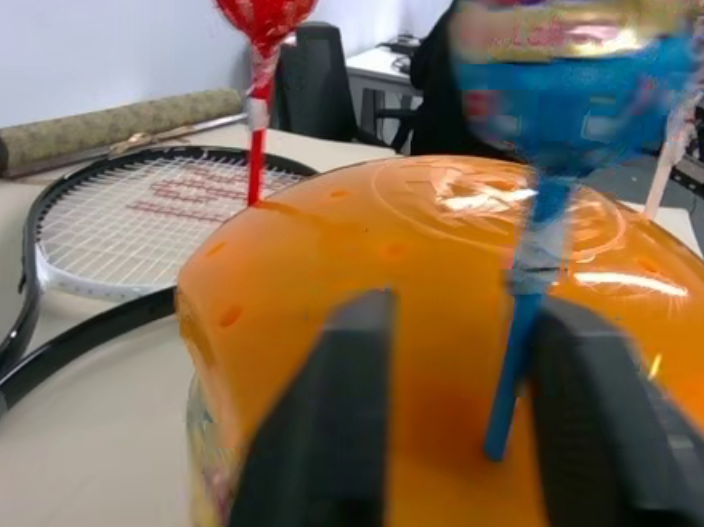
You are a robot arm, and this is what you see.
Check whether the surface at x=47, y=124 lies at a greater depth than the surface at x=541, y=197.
yes
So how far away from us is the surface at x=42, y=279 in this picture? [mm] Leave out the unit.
467
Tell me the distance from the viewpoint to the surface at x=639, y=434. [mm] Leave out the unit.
62
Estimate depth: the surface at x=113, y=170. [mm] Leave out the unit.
662
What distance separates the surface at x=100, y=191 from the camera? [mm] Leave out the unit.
611
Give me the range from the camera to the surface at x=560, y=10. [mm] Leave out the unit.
80
